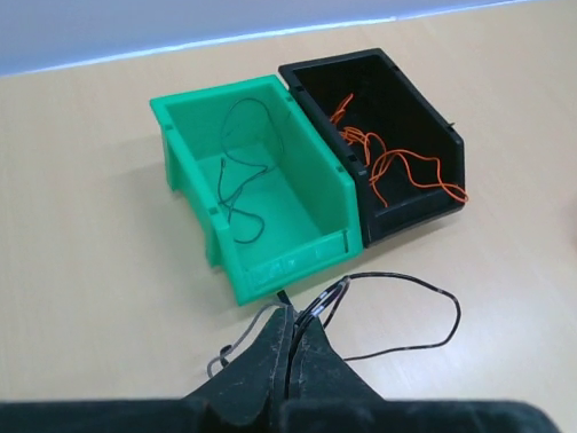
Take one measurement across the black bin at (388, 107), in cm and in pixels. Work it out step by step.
Real size: about 18.0 cm
Edge pixels: (346, 54), (427, 219)
Size in pixels = sqrt((427 - 346)^2 + (219 - 54)^2) = 184 px
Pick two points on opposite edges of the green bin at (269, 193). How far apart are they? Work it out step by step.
Real size: about 18.3 cm
Edge pixels: (217, 86), (303, 277)
Size in pixels = sqrt((303 - 217)^2 + (277 - 86)^2) = 209 px
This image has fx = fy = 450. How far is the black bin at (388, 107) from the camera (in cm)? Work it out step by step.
Depth = focal length * real size / size in pixels = 450 * 18.0 / 184 = 44.0 cm
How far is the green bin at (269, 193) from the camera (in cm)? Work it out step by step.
Depth = focal length * real size / size in pixels = 450 * 18.3 / 209 = 39.4 cm
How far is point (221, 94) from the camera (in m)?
0.39
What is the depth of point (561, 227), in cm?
47.5
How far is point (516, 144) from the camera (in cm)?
52.7
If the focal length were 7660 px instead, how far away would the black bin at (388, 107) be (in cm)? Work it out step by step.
Depth = focal length * real size / size in pixels = 7660 * 18.0 / 184 = 749.3 cm
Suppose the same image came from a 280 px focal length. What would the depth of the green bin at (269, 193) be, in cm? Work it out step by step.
Depth = focal length * real size / size in pixels = 280 * 18.3 / 209 = 24.5 cm
